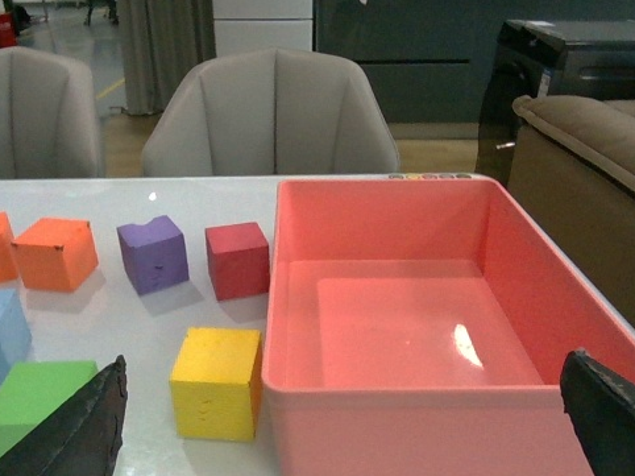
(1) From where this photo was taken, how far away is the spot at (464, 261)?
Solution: It's 640 mm away.
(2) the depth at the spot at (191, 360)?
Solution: The camera is 386 mm from the spot at (191, 360).
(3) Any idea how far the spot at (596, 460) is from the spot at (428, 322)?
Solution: My estimate is 454 mm.
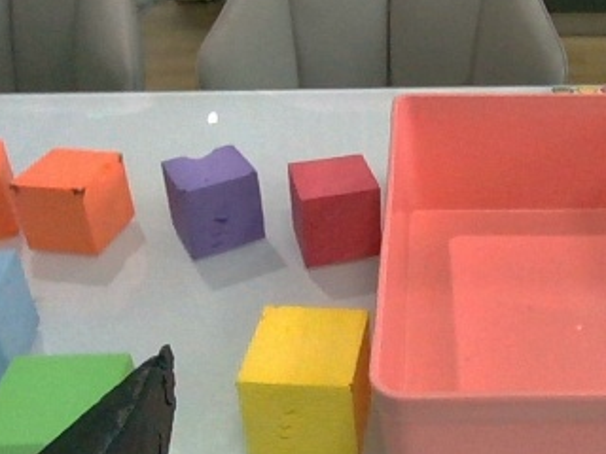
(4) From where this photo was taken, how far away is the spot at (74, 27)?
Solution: It's 1067 mm away.
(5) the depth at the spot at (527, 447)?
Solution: The camera is 322 mm from the spot at (527, 447).
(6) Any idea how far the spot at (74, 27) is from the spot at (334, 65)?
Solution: My estimate is 359 mm.
